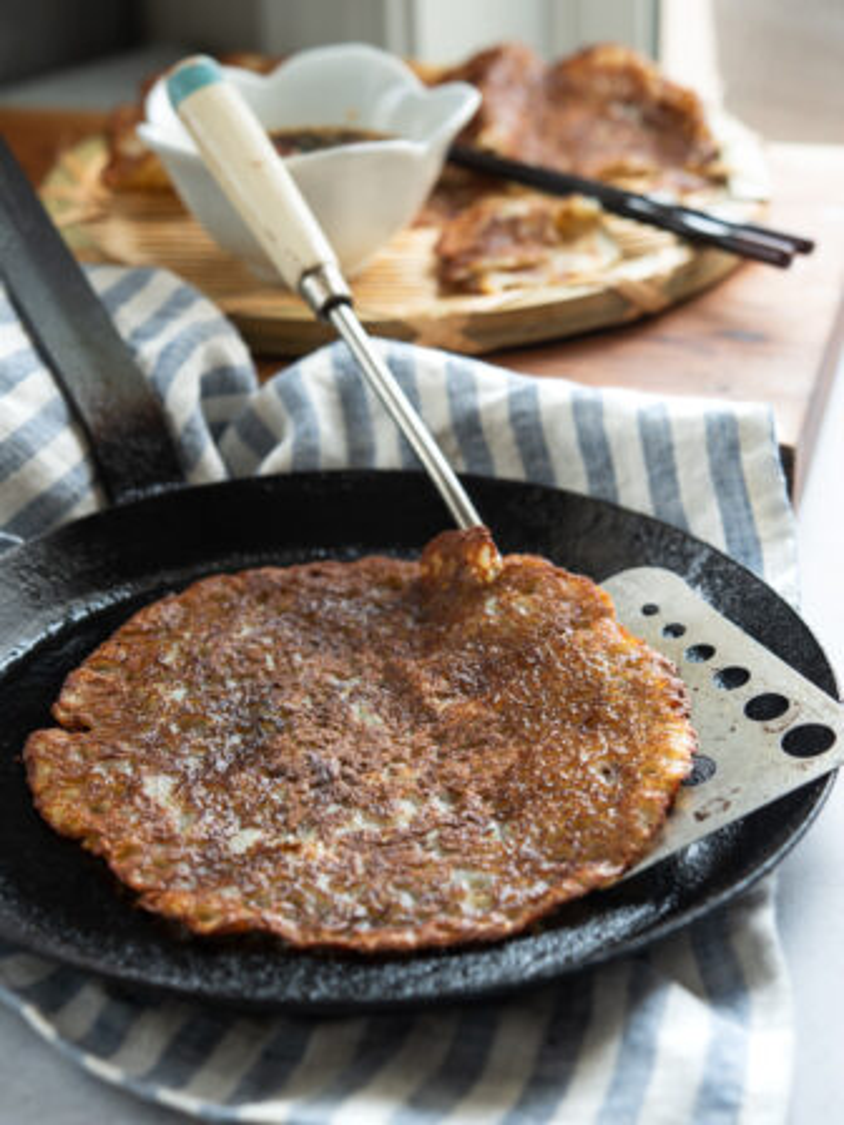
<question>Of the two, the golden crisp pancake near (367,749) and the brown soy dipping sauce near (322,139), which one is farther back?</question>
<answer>For the golden crisp pancake near (367,749) versus the brown soy dipping sauce near (322,139), the deeper object is the brown soy dipping sauce.</answer>
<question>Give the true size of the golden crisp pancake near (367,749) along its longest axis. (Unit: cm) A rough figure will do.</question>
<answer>The longest visible dimension of the golden crisp pancake near (367,749) is 18 centimeters.</answer>
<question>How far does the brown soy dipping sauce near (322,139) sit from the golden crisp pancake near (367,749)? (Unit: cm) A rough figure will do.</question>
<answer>The 3D distance between the golden crisp pancake near (367,749) and the brown soy dipping sauce near (322,139) comes to 37 centimeters.</answer>
